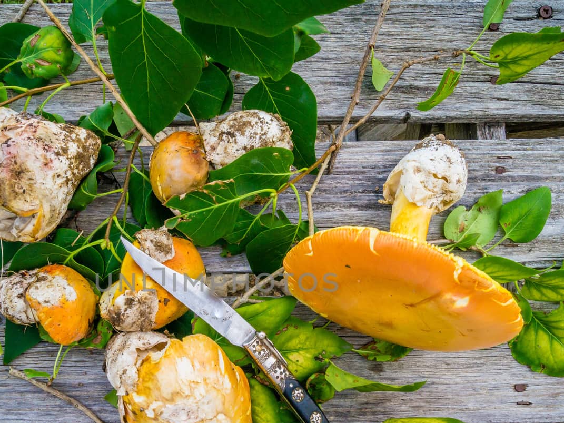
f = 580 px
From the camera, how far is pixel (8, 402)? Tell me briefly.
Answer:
It's about 17.7 inches away.
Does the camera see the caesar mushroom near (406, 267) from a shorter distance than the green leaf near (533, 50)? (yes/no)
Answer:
yes
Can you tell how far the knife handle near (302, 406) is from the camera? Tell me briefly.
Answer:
I'd say 15.6 inches.
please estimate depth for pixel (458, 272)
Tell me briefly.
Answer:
12.4 inches.
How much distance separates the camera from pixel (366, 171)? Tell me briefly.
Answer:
18.3 inches.
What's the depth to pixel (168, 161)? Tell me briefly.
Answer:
I'd say 15.4 inches.
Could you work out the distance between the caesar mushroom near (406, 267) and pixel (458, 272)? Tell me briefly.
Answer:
Looks like 1.1 inches.
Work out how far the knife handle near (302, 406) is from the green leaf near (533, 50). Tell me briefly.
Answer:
Approximately 11.0 inches.
